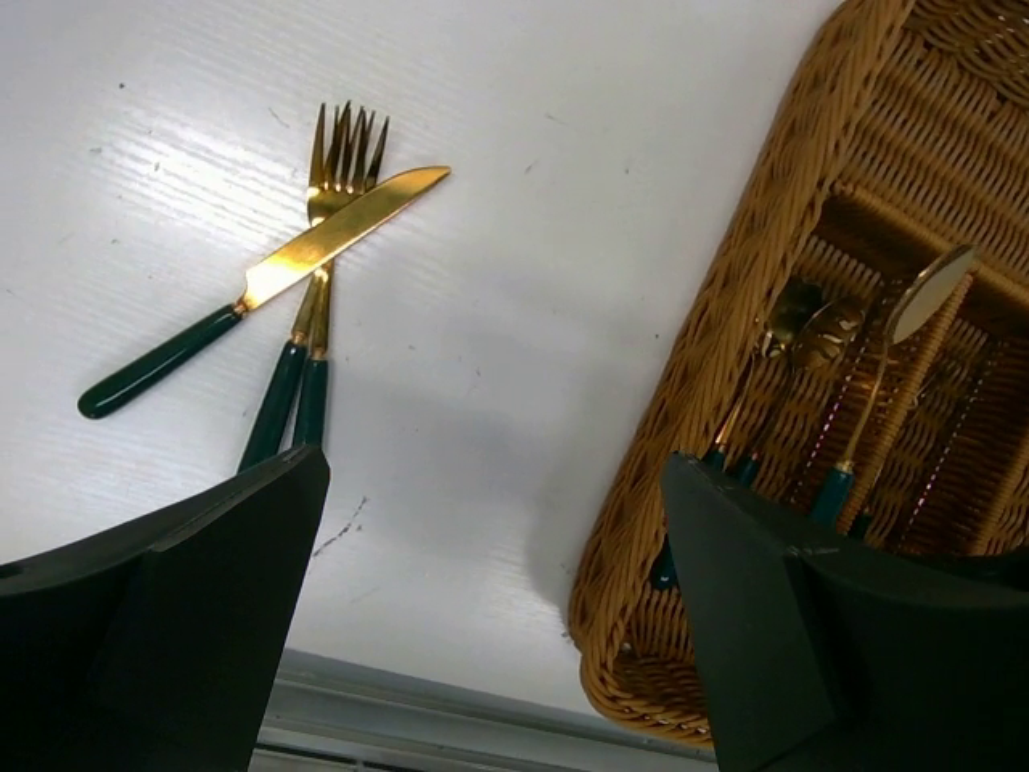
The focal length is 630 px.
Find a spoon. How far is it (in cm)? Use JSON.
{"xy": [934, 285], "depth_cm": 29.5}
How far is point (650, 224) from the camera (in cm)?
32.2
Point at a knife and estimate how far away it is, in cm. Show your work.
Location: (295, 261)
Edge pixels: (80, 412), (427, 168)
Size in pixels = sqrt((427 - 80)^2 + (412 - 168)^2) = 424 px
Real size ≈ 18.9 cm
Distance from the camera = focal length * real size / size in pixels = 630 * 18.9 / 424 = 28.1 cm
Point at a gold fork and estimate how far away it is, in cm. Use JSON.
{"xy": [333, 185], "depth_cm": 28.4}
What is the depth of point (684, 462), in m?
0.135
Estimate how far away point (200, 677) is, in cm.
9.4
